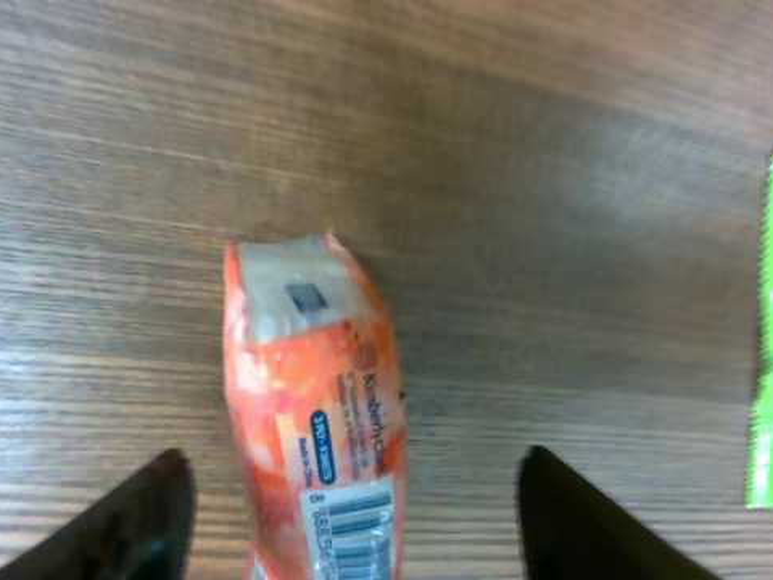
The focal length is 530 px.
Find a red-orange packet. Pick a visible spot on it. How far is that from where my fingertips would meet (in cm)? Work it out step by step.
Where the fingertips would meet: pixel (353, 476), depth ≈ 9.5 cm
Red-orange packet: pixel (313, 364), depth ≈ 8.9 cm
Forward = object depth - fingertip depth = 8.9 - 9.5 = -0.6 cm
Right of the fingertips ≈ -0.7 cm
Down from the fingertips ≈ -2.1 cm
Total distance = √(forward² + right² + down²) = √((-0.6)² + (-0.7)² + (-2.1)²) = 2.3 cm
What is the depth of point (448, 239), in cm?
13.2
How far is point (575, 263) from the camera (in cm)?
14.4
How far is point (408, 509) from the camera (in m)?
0.163
